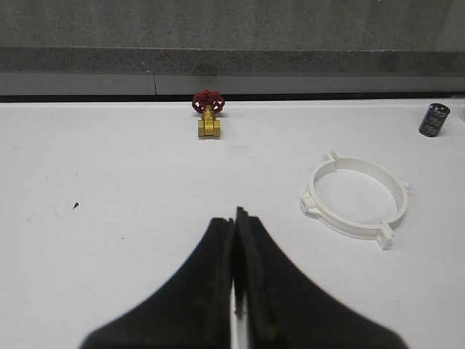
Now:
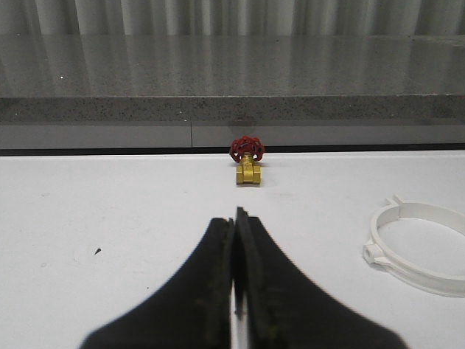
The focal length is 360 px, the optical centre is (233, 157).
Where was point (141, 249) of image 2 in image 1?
[114, 203]
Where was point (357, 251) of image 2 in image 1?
[296, 201]
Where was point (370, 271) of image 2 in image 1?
[304, 219]
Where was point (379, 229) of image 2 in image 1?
[316, 182]
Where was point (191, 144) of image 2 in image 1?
[155, 91]
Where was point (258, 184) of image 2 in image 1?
[218, 137]
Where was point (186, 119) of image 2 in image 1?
[149, 70]
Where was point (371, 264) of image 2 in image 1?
[305, 213]
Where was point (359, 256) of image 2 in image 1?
[297, 205]
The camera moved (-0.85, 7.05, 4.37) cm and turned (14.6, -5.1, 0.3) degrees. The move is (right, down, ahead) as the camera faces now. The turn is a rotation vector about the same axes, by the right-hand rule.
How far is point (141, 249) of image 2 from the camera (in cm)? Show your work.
Match in image 1: (114, 203)
Lens distortion: small
Without the rotation = (114, 203) rotated by (-14.6, 5.1, -0.3) degrees = (143, 300)
Parallax in y = 300 − 249 = 51 px
Pixels from centre = 300 − 157 = 143 px
Depth = (focal length × move down − pixels from centre × move ahead) ÷ parallax = (360 × 7.05 − 143 × 4.37) ÷ 51 = (2538 − 624.91) ÷ 51 = 1913.09 ÷ 51 = 37.5 cm
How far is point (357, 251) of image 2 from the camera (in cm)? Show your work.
Match in image 1: (296, 201)
Lens distortion: small
Without the rotation = (296, 201) rotated by (-14.6, 5.1, -0.3) degrees = (336, 301)
Parallax in y = 301 − 251 = 50 px
Pixels from centre = 301 − 157 = 144 px
Depth = (focal length × move down − pixels from centre × move ahead) ÷ parallax = (360 × 7.05 − 144 × 4.37) ÷ 50 = (2538 − 629.28) ÷ 50 = 1908.72 ÷ 50 = 38.2 cm
